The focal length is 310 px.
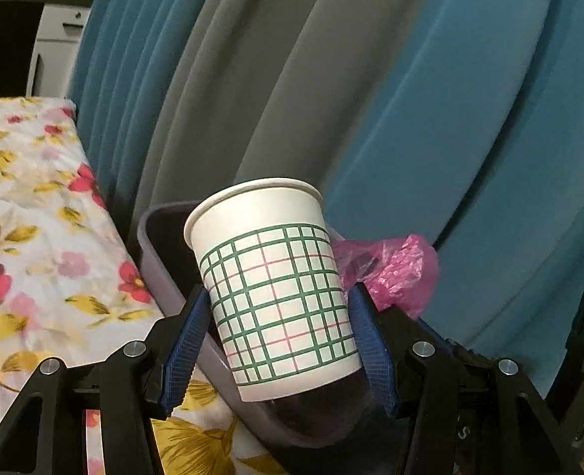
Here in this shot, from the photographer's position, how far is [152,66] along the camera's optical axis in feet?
1.314

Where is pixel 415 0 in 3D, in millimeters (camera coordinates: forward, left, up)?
(249, -147, 268)

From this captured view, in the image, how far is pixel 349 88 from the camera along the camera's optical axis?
317 millimetres

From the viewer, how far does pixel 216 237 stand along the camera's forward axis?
108 mm

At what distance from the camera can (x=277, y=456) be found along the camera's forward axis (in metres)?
0.173

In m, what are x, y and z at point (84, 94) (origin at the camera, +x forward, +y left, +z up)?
(0.754, 0.691, 0.466)

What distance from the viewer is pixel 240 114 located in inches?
15.02

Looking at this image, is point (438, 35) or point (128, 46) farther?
point (128, 46)

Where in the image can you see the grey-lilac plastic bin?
[156, 248]

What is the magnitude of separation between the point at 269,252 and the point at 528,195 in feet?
0.841

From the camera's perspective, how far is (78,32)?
754 mm

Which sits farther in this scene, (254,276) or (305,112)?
(305,112)

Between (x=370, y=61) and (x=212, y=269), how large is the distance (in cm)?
30.8

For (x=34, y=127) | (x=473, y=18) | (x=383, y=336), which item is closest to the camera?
(x=383, y=336)

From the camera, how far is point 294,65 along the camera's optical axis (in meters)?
0.309

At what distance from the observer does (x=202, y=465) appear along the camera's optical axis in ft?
0.473

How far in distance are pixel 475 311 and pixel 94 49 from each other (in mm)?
1141

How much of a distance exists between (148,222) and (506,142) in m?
0.350
